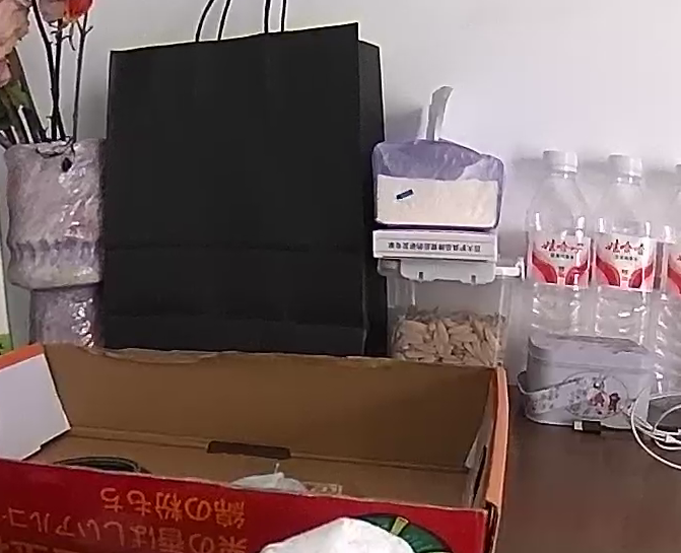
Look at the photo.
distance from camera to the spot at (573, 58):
69 centimeters.
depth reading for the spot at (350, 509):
25 centimeters.
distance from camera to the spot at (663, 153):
68 centimeters.
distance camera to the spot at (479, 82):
71 centimeters.
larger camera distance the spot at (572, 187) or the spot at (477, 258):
The spot at (572, 187).
